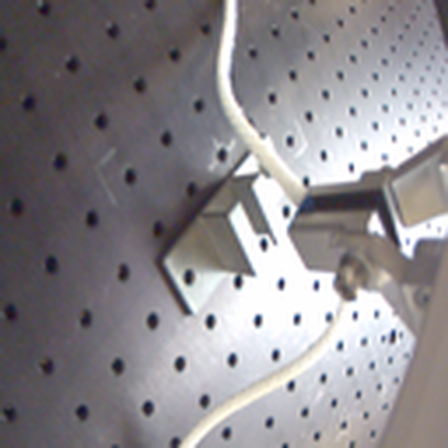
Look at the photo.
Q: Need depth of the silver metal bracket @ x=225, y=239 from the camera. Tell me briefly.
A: Depth: 7.2 inches.
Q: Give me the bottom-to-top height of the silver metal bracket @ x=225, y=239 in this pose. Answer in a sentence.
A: It stands 1.1 inches high.
